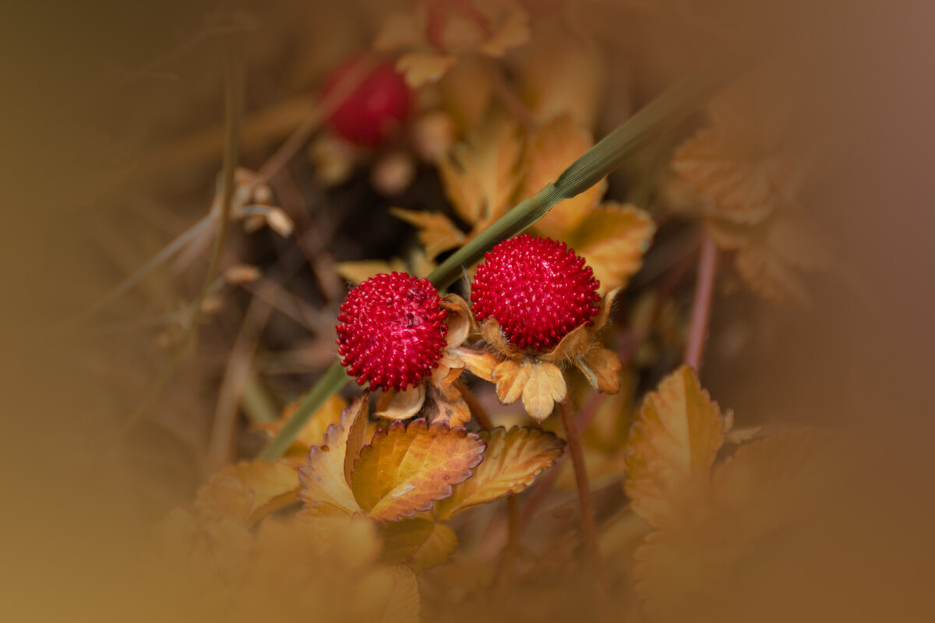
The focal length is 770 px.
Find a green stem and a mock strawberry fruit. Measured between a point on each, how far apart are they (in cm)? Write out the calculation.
Green stem: pixel (542, 202), depth ≈ 7.4 cm
Mock strawberry fruit: pixel (534, 290), depth ≈ 6.8 cm
Gap across the image ≈ 0.9 cm
Depth gap = 7.4 - 6.8 = 0.6 cm
Distance = √(gap across the image² + depth gap²) = √(0.9² + 0.6²) = 1.1 cm
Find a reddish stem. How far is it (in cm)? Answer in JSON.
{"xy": [583, 498], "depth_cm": 7.5}
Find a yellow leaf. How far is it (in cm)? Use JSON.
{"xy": [672, 446], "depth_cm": 7.7}
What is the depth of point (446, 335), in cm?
7.2
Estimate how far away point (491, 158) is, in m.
0.092
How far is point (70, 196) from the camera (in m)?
0.101
